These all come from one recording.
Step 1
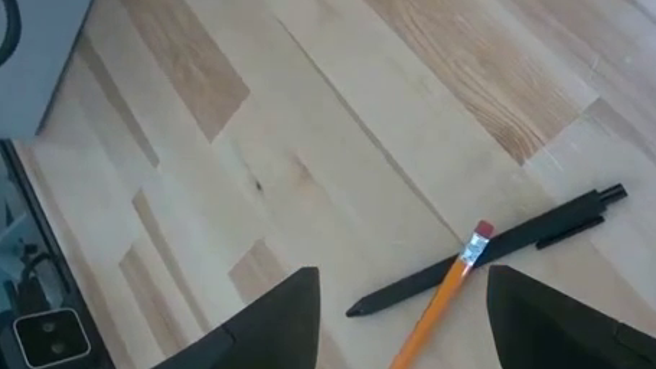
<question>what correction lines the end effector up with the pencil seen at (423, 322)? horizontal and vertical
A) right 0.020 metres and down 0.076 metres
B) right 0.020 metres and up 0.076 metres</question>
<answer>A)</answer>
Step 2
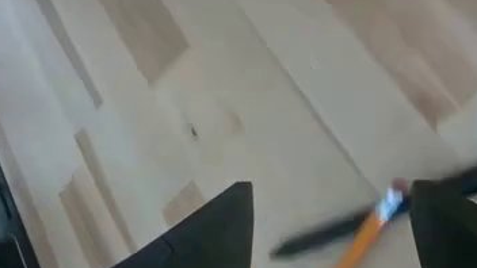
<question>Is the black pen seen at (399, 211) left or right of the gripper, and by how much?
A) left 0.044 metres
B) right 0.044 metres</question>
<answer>B)</answer>
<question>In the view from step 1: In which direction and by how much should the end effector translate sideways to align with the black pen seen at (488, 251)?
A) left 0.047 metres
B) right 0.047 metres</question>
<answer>B)</answer>
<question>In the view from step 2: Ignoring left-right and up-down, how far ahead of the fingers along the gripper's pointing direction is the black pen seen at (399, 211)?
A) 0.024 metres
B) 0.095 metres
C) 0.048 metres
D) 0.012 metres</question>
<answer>B)</answer>
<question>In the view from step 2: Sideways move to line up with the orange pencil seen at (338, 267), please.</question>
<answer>Right 0.014 metres.</answer>
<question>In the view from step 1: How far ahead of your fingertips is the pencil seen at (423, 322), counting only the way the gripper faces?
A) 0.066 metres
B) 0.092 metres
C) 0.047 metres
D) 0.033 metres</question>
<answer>B)</answer>
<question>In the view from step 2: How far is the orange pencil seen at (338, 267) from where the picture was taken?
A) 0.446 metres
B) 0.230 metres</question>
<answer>B)</answer>
